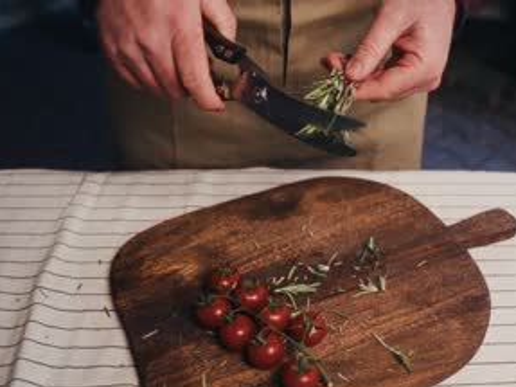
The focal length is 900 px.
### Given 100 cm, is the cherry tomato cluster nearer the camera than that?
Yes.

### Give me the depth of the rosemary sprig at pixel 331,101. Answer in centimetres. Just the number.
98.5

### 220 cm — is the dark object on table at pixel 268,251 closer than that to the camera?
Yes.

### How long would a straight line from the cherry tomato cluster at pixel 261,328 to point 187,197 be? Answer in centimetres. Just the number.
24.8

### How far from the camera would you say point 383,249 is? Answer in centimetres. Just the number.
93.8

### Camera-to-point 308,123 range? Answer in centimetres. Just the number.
90.3

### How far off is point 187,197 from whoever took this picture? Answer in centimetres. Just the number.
103.1

